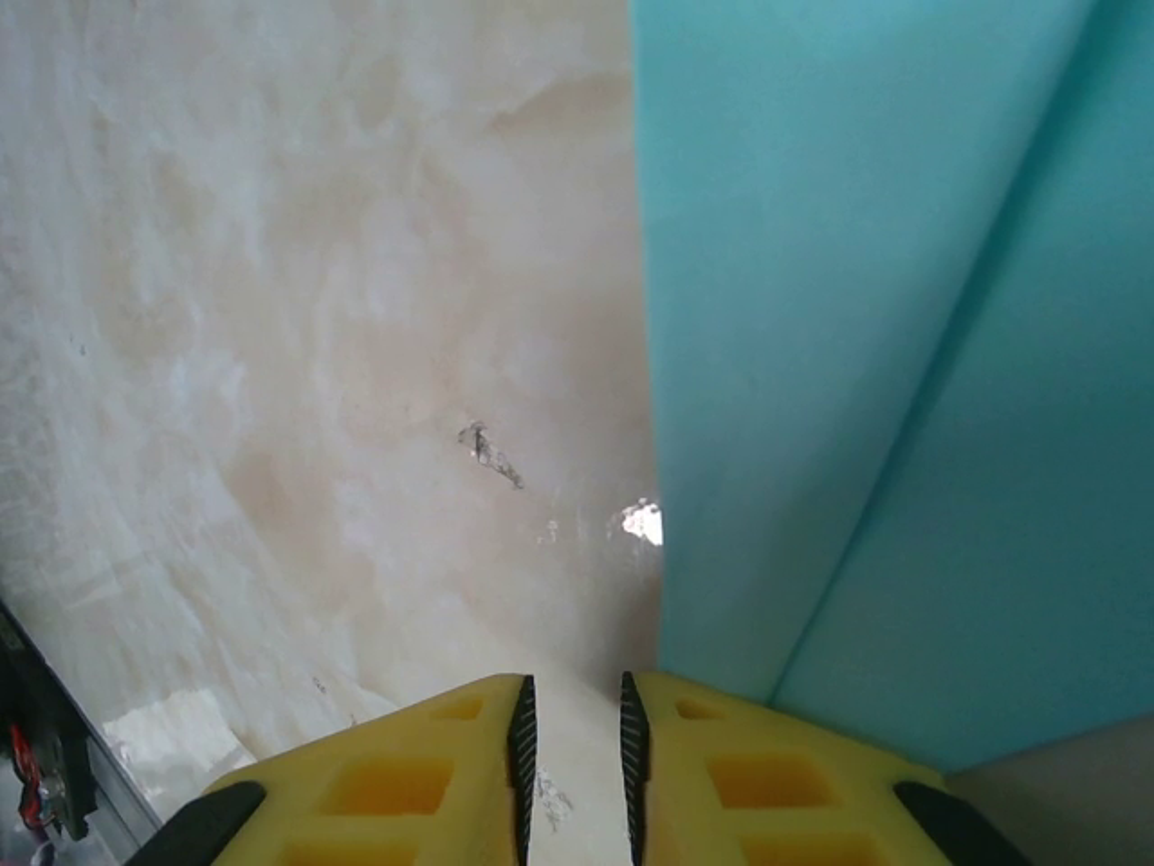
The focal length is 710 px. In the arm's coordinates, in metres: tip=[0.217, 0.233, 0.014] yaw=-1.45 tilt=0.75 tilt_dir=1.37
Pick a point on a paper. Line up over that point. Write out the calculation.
Paper: pixel (866, 361)
Where the gripper would land: (611, 688)
Error right in the image ≈ 0.031 m
Error up in the image ≈ 0.048 m
Image right, in the arm's axes = (cos(yaw), sin(yaw)) = (cos(-1.45), sin(-1.45)) = (0.121, -0.993)
Image up, in the arm's axes = (-sin(yaw), cos(yaw)) = (0.993, 0.121)
Move = error right × image right + error up × image up = 0.031 × (0.121, -0.993) + 0.048 × (0.993, 0.121) = (0.051, -0.025) m
Goal = tip + move = (0.217, 0.233) + (0.051, -0.025) = (0.268, 0.208) m
Length of the move = √(0.051² + (-0.025)²) = 0.057 m
Lined up before the move (within 0.02 m)? 0.057 ≥ 0.02, so no
